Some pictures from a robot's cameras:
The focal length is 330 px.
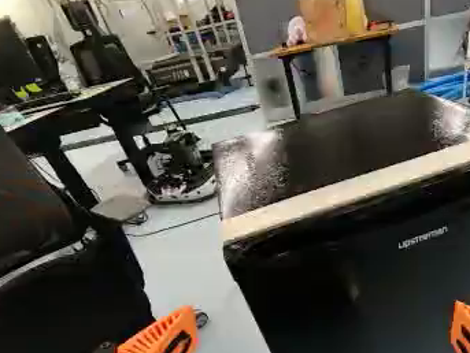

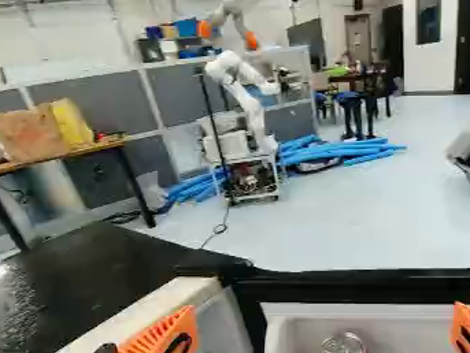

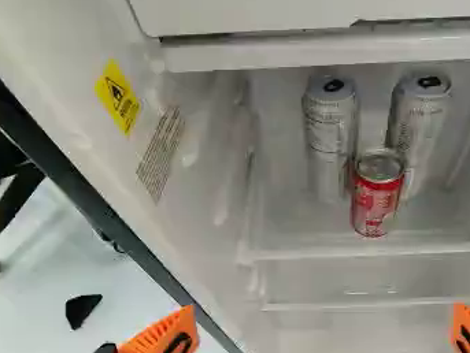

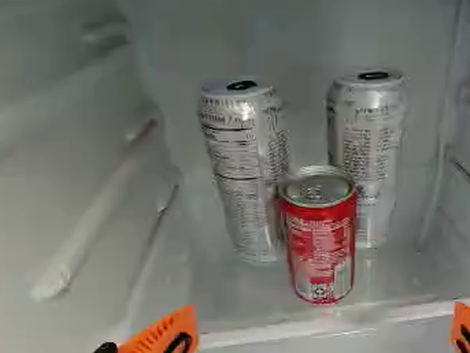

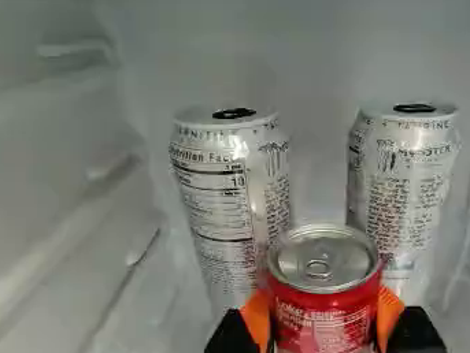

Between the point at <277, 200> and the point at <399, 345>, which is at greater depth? the point at <277, 200>
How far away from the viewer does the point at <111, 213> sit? 0.31 metres
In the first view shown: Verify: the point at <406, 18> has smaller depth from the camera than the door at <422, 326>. no
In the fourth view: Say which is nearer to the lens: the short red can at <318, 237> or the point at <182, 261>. the short red can at <318, 237>
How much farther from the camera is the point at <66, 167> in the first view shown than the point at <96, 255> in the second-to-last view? 1.96 metres
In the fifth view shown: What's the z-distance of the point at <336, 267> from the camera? 0.14 metres
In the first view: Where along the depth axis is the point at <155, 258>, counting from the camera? 2.03 metres
